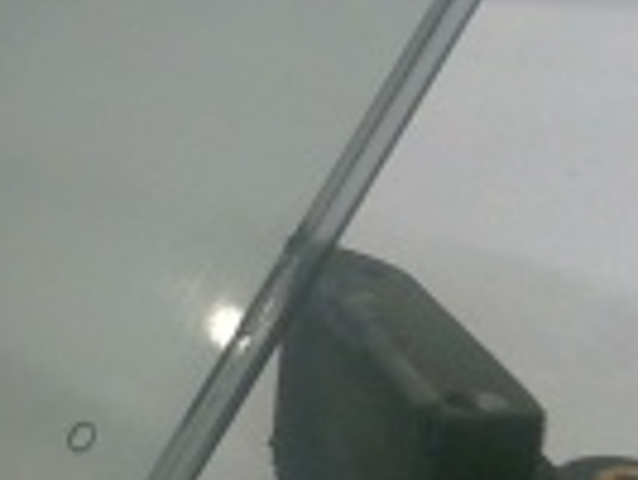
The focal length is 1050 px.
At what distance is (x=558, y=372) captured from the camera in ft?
0.43

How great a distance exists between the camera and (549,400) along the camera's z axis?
12.8cm

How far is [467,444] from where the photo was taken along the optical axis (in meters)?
0.07

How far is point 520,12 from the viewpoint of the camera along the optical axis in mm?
169

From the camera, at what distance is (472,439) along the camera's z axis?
0.232ft

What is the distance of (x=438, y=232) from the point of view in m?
0.15

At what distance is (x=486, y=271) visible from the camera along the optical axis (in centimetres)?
14.2
